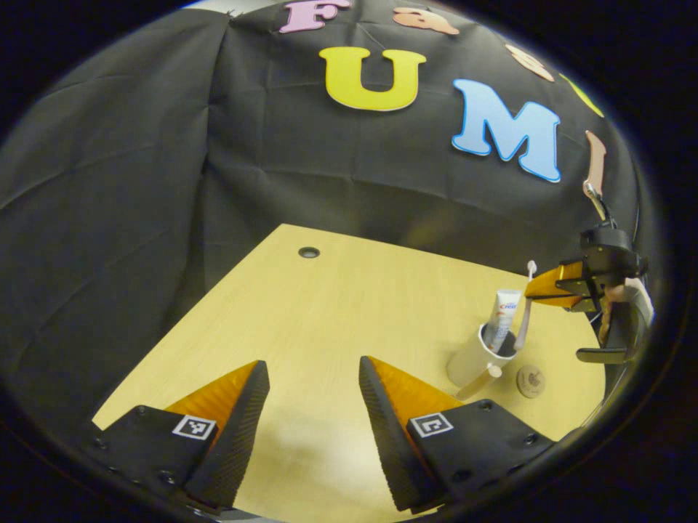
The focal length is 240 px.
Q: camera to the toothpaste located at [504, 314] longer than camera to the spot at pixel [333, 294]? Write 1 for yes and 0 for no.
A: 0
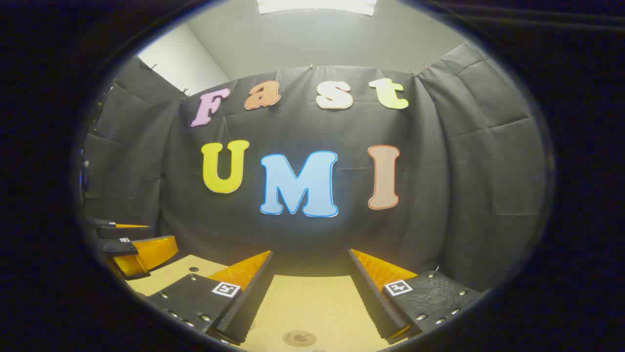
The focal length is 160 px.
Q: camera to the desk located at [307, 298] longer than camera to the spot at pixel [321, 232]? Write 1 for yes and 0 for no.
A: 0
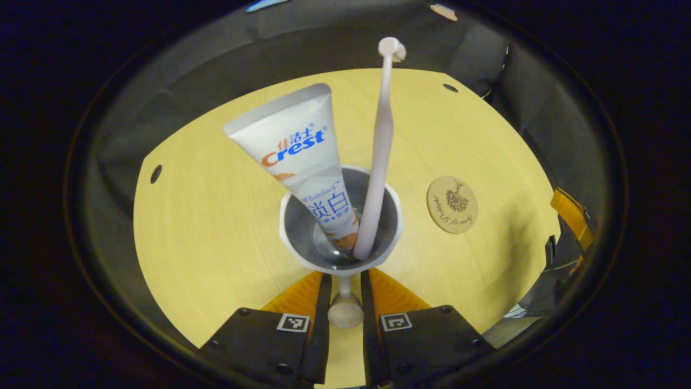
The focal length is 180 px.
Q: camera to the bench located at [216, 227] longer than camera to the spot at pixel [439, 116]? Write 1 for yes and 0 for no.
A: 0
